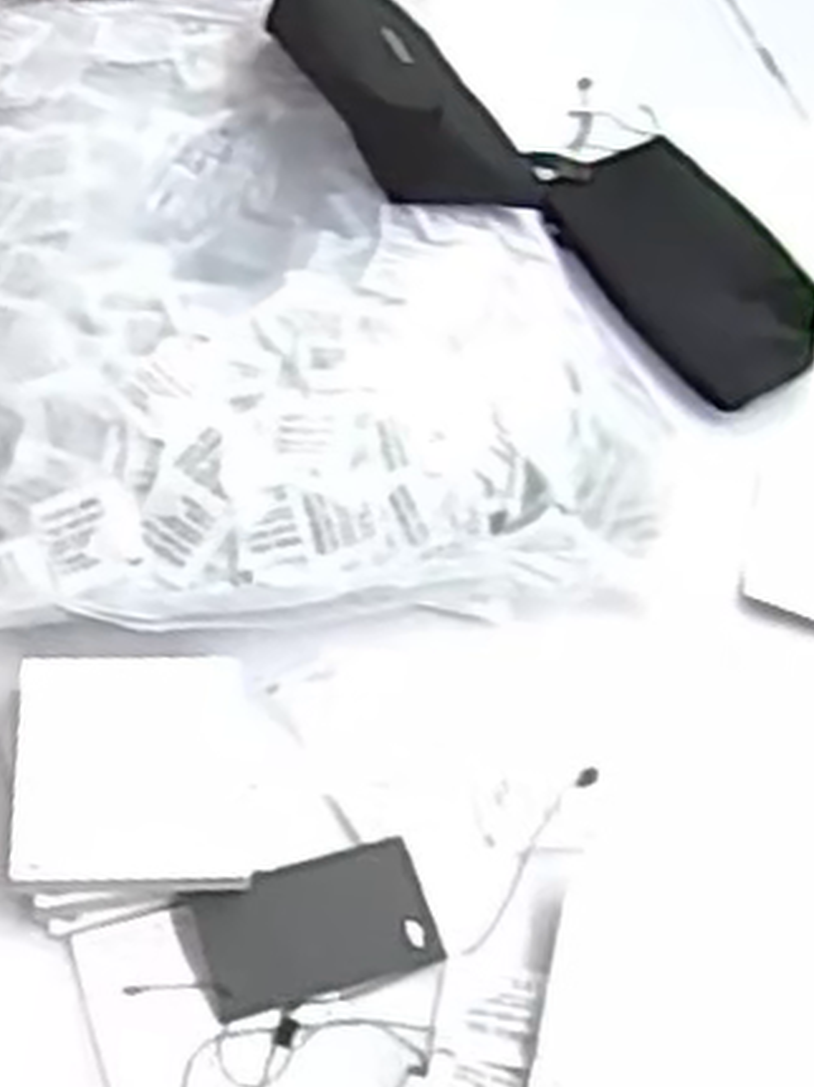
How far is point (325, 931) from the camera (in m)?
0.614
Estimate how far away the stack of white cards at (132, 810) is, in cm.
65.2
